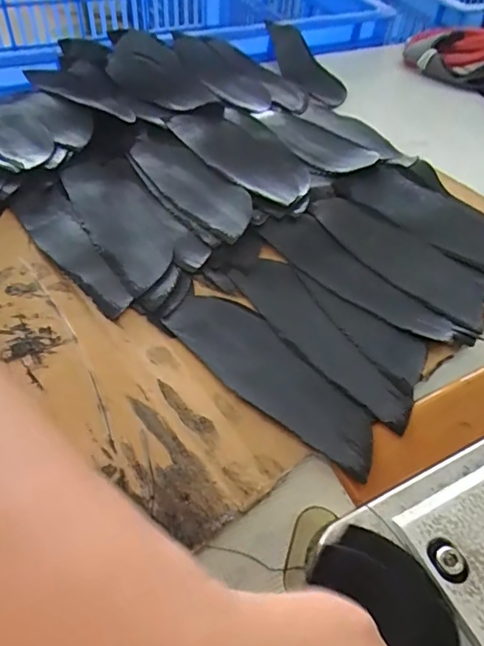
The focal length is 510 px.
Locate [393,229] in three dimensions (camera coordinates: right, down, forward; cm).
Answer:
(10.2, -6.3, 33.9)

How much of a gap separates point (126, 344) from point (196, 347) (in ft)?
0.122

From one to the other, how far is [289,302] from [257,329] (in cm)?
2.8

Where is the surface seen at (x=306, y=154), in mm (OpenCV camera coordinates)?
(50, -131, 396)

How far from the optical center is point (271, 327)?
28.5 centimetres

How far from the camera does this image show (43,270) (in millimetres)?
308

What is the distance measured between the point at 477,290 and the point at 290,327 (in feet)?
0.397

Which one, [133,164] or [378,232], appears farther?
[133,164]

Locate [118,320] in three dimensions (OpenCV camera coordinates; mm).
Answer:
(-69, -1, 282)

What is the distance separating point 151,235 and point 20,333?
10.2 cm

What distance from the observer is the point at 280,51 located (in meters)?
0.535

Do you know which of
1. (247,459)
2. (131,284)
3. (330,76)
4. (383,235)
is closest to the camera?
(247,459)

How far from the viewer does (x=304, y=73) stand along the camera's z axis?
1.741ft

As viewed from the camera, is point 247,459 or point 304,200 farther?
point 304,200

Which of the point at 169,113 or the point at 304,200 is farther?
the point at 169,113

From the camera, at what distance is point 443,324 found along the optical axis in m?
0.282

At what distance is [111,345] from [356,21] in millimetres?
522

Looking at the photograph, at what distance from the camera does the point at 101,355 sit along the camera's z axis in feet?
0.873

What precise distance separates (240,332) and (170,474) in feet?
0.298

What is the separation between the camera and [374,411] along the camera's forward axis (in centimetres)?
24.8

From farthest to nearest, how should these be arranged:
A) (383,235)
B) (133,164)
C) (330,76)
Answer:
(330,76)
(133,164)
(383,235)

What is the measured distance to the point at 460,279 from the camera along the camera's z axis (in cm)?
31.5

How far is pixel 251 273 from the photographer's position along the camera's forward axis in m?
0.315
